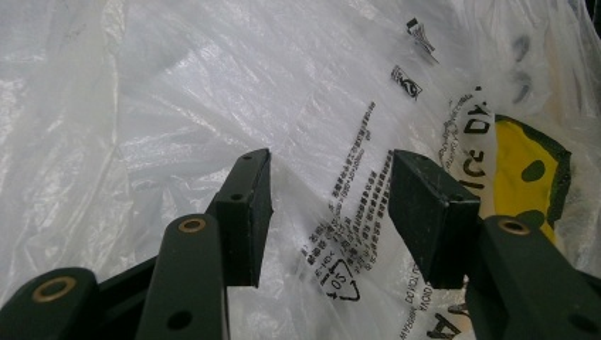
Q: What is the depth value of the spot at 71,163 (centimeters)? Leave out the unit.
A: 9.3
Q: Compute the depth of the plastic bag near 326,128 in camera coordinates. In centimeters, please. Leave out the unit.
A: 14.5
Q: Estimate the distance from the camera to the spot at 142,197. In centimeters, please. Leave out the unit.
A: 10.2
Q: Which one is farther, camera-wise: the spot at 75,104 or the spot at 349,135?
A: spot at 349,135
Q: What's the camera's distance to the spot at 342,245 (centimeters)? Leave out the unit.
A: 13.1
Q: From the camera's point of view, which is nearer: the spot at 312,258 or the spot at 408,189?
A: spot at 408,189
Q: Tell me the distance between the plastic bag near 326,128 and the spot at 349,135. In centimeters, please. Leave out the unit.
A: 1.3
